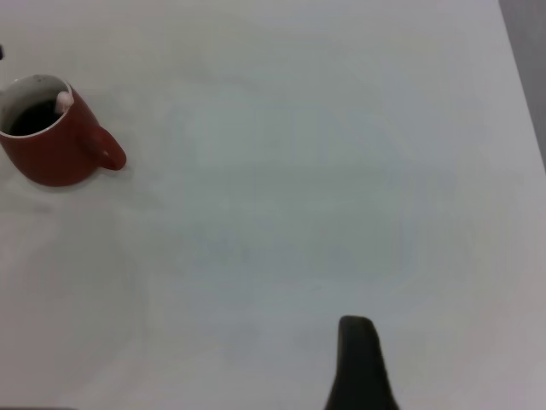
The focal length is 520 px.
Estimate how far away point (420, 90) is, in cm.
62.3
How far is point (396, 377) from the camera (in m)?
0.462
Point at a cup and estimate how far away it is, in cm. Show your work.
Location: (51, 158)
Opposite edges: (15, 166), (88, 107)
Size in pixels = √((88 − 15)² + (166 − 107)²) = 94 px
Physical size ≈ 9.8 cm
Distance from the camera = focal length × physical size / size in pixels = 520 × 9.8 / 94 = 54.2 cm
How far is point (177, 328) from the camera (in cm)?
48.8
